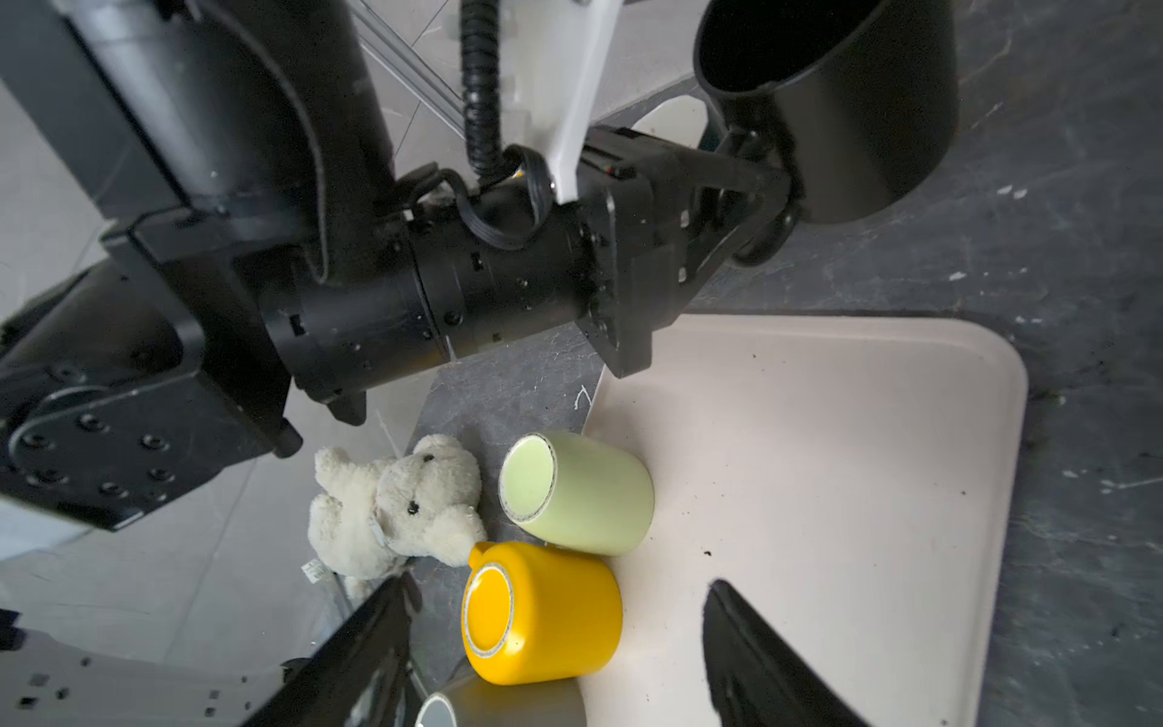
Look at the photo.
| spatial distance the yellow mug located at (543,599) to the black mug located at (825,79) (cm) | 28.1 |
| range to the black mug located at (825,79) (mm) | 138 |
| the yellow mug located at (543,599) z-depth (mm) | 262 |
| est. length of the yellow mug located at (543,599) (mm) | 116 |
